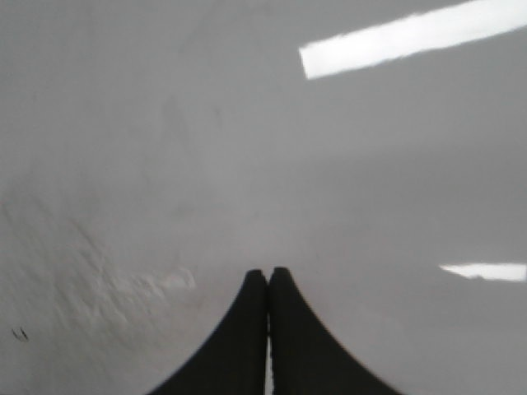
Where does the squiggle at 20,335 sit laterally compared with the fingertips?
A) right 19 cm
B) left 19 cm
B
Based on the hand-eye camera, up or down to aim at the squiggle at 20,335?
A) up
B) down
B
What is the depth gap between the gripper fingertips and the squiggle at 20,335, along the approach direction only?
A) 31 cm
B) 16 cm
B
